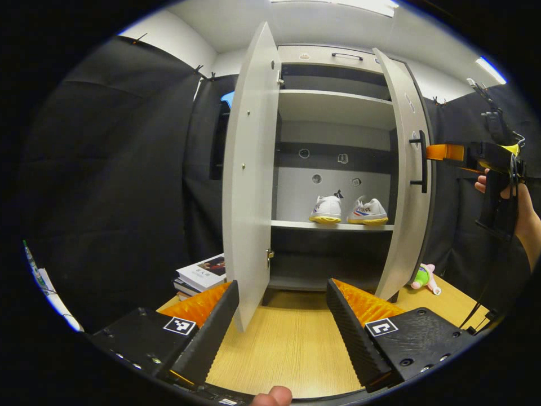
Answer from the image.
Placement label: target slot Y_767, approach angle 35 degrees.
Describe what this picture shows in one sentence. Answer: A pale cabinet with its doors open holds a pair of white shoes on a shelf, with gripper jaws in the foreground and a hand holding another device at the right.
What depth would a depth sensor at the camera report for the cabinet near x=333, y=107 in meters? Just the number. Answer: 0.569
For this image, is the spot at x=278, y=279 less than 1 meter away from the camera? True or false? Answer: true
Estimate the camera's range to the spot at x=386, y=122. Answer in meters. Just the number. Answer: 0.586
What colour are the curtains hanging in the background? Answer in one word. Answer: Black
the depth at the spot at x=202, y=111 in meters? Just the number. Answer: 1.025
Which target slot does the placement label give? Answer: Slot Y_767
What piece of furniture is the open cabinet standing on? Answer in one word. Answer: Table
